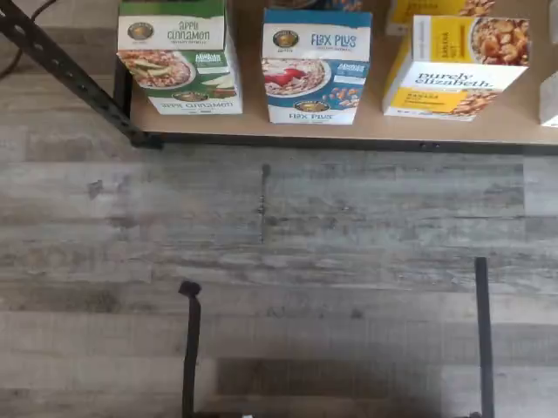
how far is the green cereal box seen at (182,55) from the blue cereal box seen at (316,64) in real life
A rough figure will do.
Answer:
154 mm.
